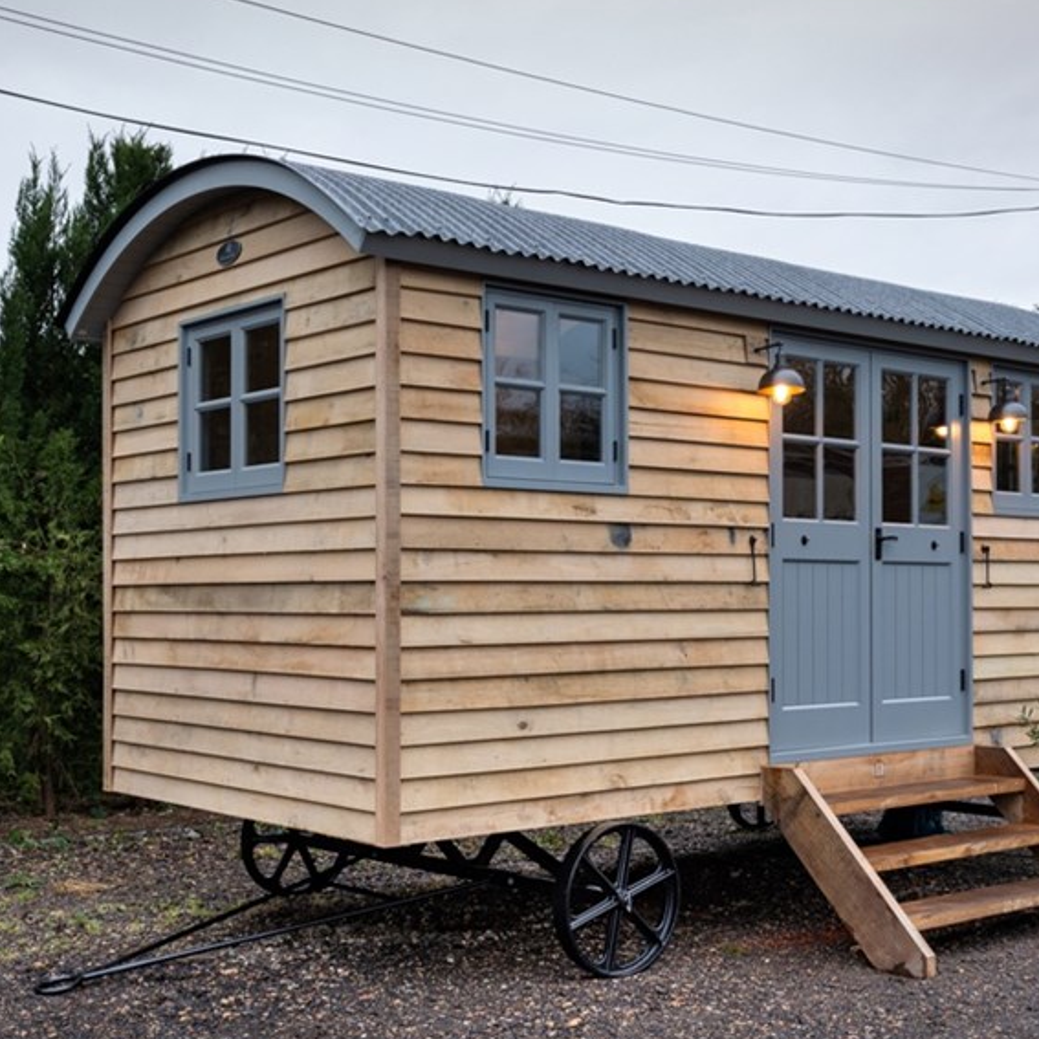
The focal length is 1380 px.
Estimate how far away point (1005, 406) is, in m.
6.91
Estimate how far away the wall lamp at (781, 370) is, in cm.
588.7
